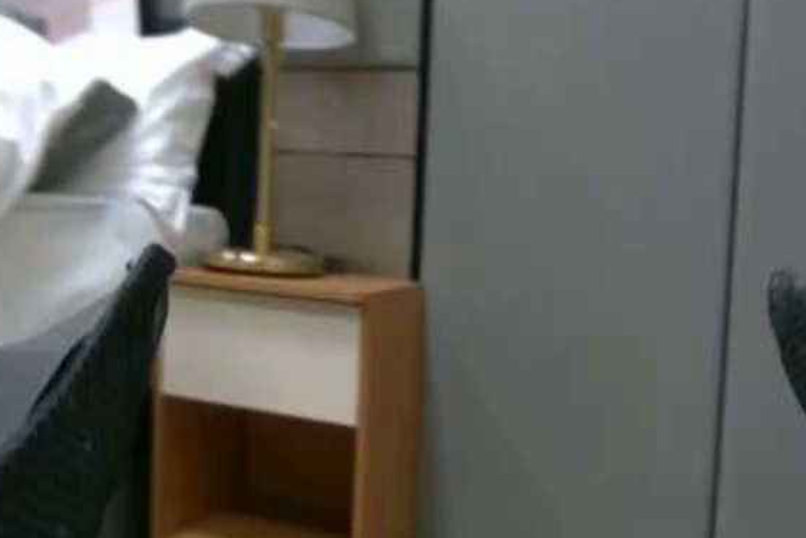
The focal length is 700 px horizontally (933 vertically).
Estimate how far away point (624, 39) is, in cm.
120.2
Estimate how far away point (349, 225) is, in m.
1.387
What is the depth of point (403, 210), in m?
1.345
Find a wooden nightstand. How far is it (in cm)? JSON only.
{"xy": [287, 445], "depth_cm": 143.9}
